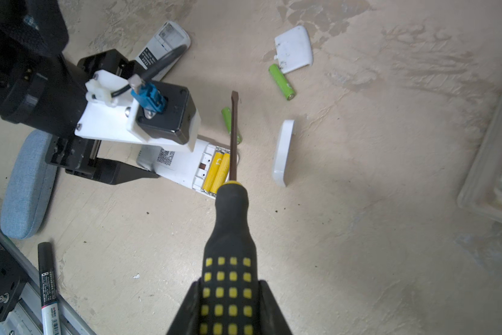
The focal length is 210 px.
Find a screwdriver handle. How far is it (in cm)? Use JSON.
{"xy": [228, 328], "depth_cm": 6.5}
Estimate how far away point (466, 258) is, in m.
0.152
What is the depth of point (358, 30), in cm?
21.2
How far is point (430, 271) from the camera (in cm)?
15.7
